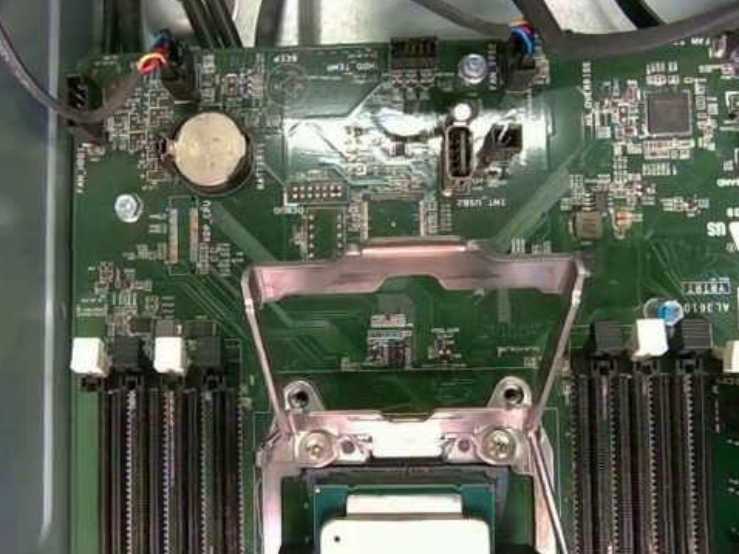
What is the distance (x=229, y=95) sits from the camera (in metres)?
0.17

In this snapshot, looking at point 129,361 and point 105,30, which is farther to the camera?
point 105,30

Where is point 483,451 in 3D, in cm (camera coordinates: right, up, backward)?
(2.9, -4.4, -15.3)

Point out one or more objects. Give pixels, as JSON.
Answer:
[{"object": "cpu cover", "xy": [330, 279]}]

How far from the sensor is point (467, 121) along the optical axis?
0.16 m

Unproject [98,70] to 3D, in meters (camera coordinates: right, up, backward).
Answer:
(-0.076, 0.058, -0.172)

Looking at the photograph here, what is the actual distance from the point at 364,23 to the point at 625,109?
79 mm

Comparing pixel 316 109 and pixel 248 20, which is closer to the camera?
pixel 316 109

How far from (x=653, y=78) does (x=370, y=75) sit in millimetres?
76

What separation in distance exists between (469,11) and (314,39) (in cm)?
4.7

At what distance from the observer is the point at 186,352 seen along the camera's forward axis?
15.0 cm

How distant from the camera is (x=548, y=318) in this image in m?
0.16

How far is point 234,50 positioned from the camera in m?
0.17

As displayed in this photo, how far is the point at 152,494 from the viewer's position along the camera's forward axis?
157 millimetres

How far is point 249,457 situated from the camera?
15.9 centimetres

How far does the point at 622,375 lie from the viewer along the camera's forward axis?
15.3 centimetres

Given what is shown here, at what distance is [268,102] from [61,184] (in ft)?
0.20

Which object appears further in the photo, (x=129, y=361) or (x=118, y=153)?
(x=118, y=153)
